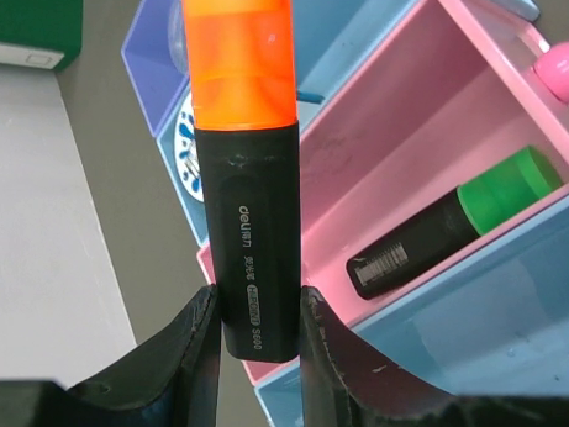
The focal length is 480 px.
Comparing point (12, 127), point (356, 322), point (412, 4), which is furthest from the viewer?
point (12, 127)

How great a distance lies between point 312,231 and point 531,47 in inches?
5.74

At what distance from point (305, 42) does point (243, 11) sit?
0.515ft

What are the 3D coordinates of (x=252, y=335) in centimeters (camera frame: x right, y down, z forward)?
(-1.0, 3.6, 14.2)

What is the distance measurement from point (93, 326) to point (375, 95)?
382 millimetres

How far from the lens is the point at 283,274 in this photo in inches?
5.33

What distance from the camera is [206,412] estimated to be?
0.107 m

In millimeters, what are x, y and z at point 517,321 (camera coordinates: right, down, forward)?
(98, 45, 205)

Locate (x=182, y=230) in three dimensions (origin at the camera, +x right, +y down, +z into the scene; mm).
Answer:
(-85, 14, 395)

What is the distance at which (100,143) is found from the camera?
503mm

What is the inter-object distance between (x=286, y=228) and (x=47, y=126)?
511 millimetres

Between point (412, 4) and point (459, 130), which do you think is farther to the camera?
point (459, 130)

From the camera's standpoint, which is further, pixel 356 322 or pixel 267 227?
pixel 356 322

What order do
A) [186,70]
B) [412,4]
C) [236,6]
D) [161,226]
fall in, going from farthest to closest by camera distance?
1. [161,226]
2. [186,70]
3. [412,4]
4. [236,6]

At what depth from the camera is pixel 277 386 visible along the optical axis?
0.225 metres

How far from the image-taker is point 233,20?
4.37 inches

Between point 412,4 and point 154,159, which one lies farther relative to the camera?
point 154,159

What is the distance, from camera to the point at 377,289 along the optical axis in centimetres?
24.3

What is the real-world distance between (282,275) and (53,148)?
1.603ft

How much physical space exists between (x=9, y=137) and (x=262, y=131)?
494mm

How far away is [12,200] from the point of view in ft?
1.563

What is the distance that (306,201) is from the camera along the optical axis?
25.2cm

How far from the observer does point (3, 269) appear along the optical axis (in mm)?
435
